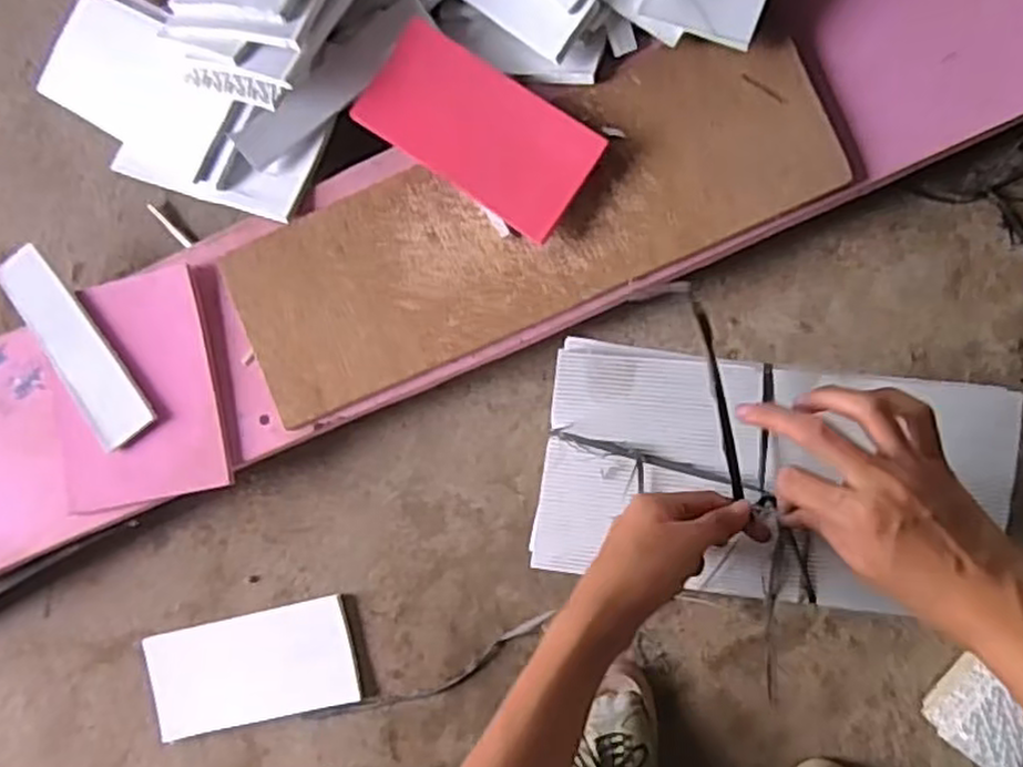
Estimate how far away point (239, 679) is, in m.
1.002
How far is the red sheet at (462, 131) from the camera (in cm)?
89.1
